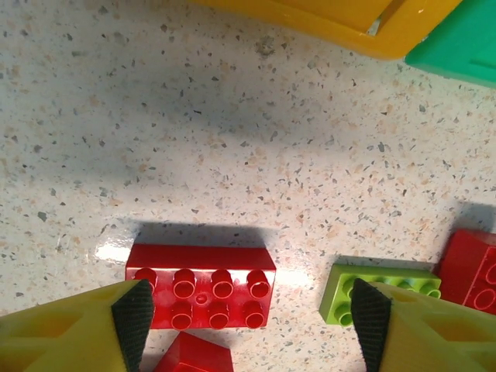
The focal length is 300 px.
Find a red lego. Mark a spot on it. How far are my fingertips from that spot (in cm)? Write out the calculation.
Where the fingertips would meet: pixel (252, 296), depth ≈ 9.3 cm
Red lego: pixel (205, 287), depth ≈ 13.0 cm
Ahead = object depth - fingertip depth = 13.0 - 9.3 = 3.7 cm
Right of the fingertips ≈ -1.9 cm
Down from the fingertips ≈ 0.9 cm
Straight-line distance = sqrt(ahead^2 + right^2 + down^2) = sqrt(3.7^2 + (-1.9)^2 + 0.9^2) = 4.3 cm
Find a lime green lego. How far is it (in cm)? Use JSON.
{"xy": [335, 310], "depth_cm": 15.9}
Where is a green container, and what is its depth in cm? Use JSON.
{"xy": [459, 50], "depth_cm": 9.6}
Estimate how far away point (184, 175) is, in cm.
13.2
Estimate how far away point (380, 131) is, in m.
0.143
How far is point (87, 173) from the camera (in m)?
0.124
